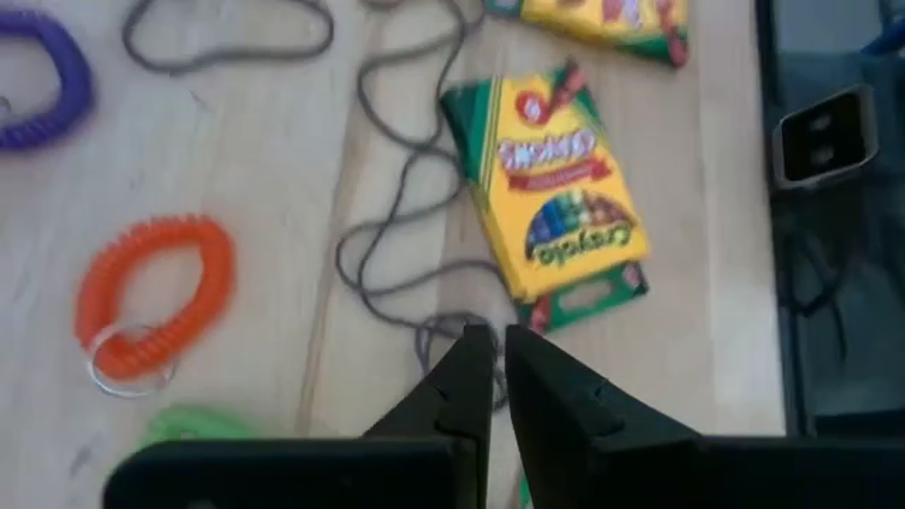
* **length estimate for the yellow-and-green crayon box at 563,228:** 11 centimeters
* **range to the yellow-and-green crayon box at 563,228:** 20 centimeters
